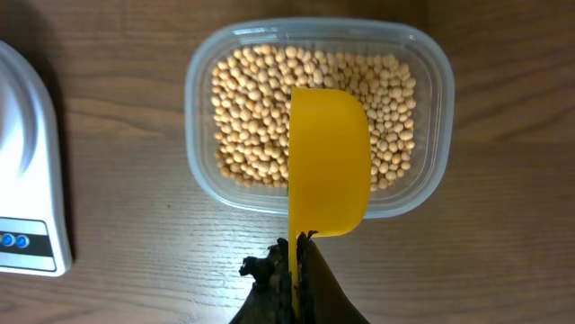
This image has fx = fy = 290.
When you look at this picture and think about how far things are from the camera, which would you say is nearer, point column 245, row 143 or point column 99, row 205? Tell me briefly.

Should be point column 245, row 143.

Along the viewing direction, how far away is point column 244, row 175? Tell me briefly.

About 0.20 meters from the camera.

In this photo, does point column 63, row 13 lie less than 0.5 meters from the point the shot was taken from? Write 1 for yes and 0 for no.

1

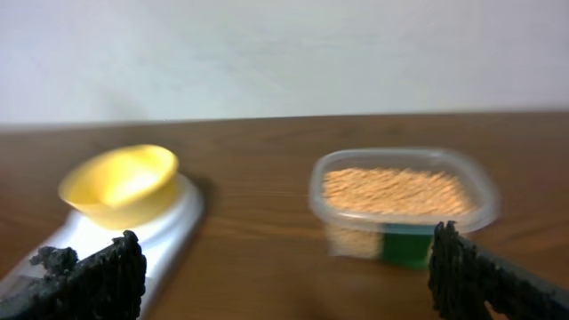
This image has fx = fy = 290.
When you look at this picture and think about how far things are from the camera, which would you say is nearer, point column 483, row 207 or point column 14, row 68? Tell me briefly.

Should be point column 483, row 207.

Along the viewing direction, how far away is point column 376, row 29? Tell me briefly.

About 0.52 meters from the camera.

In this photo, does point column 97, row 101 lie less than 0.4 meters from the point the shot was taken from? Write 1 for yes and 0 for no.

0

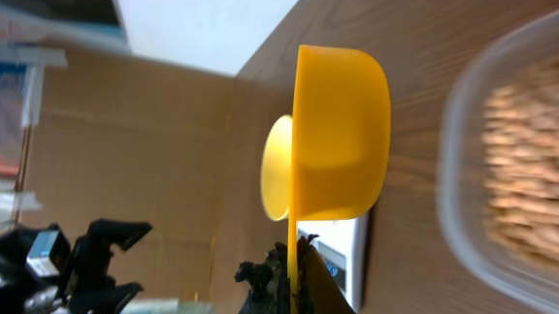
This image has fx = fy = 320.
When you look at this picture and think about how far things are from the camera, which would you say is nearer, point column 266, row 38 or point column 444, row 4? Tell me briefly.

Should be point column 444, row 4.

Along the viewing direction, how far away is point column 485, row 75? Tell me briefly.

About 0.15 meters from the camera.

In this photo, does point column 427, row 232 lie less than 0.6 meters from the point the shot was taken from? Write 1 for yes and 0 for no.

1

